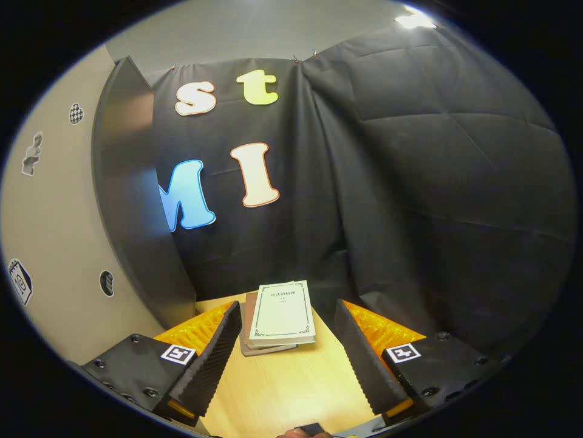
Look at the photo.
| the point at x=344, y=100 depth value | 66 cm |
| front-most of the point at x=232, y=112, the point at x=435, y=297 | The point at x=435, y=297 |
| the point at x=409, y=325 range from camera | 58 cm |
